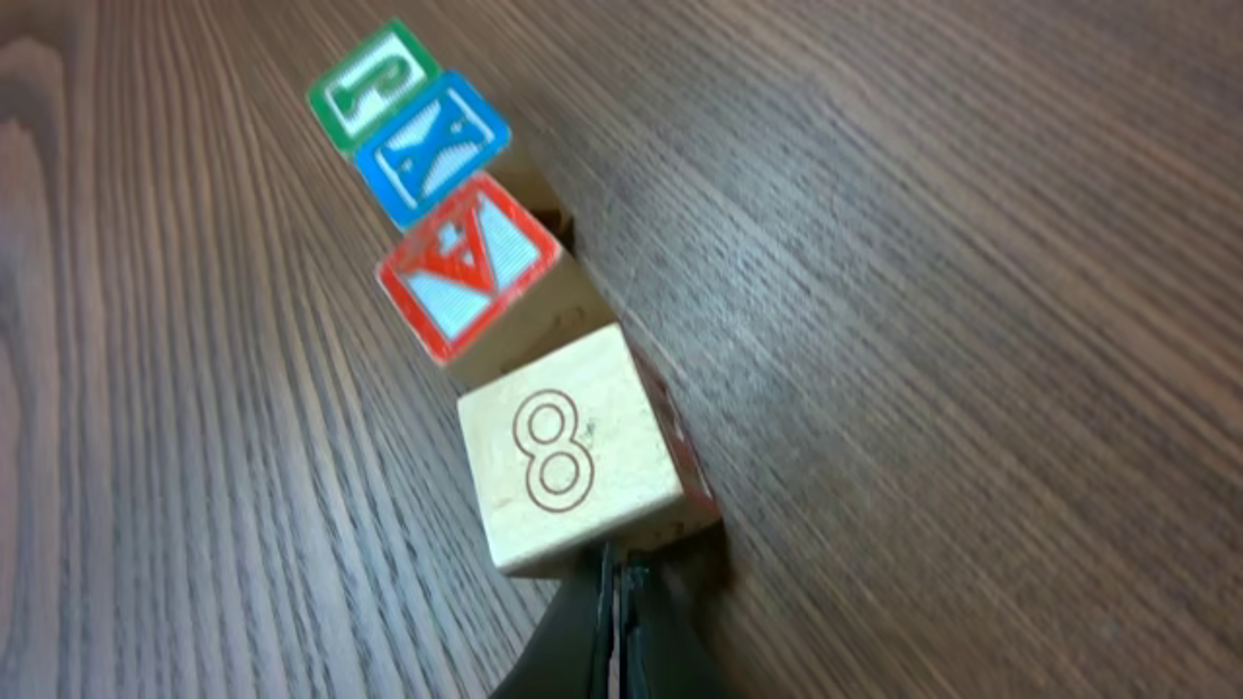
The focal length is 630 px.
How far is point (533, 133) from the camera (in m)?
0.163
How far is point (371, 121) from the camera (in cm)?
13.8
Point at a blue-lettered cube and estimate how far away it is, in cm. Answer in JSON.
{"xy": [434, 146], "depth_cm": 12.8}
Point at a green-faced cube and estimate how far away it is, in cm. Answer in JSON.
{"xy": [385, 68], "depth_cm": 14.4}
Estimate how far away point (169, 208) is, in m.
0.208
